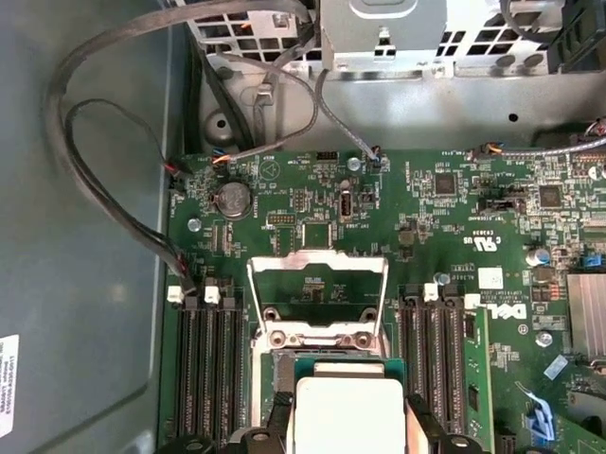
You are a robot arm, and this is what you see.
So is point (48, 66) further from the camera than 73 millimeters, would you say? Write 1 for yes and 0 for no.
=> 1
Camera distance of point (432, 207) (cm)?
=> It's roughly 21.5 centimeters from the lens.
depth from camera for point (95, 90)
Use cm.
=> Approximately 15.7 centimeters.
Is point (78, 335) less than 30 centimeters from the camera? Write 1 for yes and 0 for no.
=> 1
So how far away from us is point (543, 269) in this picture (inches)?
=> Close to 8.0 inches.
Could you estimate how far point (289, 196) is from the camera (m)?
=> Point (289, 196) sits about 0.222 meters away.
